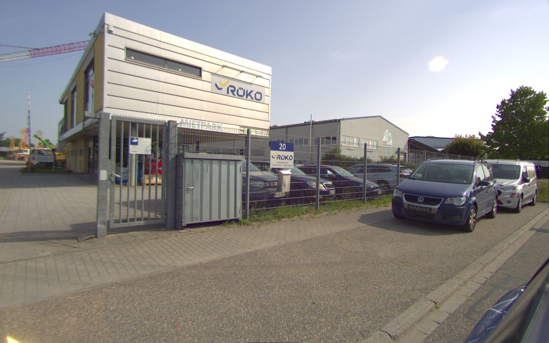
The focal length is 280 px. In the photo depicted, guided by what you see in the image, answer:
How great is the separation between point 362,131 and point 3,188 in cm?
3737

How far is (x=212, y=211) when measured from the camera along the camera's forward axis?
598cm

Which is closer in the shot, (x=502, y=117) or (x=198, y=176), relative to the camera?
(x=198, y=176)

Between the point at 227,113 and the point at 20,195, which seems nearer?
the point at 20,195

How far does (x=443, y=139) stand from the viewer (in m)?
61.6

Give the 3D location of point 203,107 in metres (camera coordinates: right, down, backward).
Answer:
(-3.87, -3.36, -16.37)

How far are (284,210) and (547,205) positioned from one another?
11.5 metres

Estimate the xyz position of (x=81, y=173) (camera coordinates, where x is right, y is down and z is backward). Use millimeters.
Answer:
(-16015, 396, -24017)

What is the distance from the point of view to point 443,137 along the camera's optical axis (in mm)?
61550

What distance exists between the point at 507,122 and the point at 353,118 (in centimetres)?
2413

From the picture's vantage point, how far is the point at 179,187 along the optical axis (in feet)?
18.6

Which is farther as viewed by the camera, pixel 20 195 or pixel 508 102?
pixel 508 102

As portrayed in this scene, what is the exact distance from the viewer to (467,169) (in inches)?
312

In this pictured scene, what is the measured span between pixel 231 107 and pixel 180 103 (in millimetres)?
3263

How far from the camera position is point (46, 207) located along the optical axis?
314 inches

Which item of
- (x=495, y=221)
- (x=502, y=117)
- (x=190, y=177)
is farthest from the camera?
(x=502, y=117)

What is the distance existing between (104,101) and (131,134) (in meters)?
9.67

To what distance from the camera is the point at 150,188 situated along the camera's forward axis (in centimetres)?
547

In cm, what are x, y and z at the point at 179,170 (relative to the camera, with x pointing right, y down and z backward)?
(-182, 4, -569)

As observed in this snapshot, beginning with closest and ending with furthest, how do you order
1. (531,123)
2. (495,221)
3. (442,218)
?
1. (442,218)
2. (495,221)
3. (531,123)

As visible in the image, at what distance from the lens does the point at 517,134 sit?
14.0 metres

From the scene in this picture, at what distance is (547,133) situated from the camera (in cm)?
1398

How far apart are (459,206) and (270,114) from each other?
14632mm
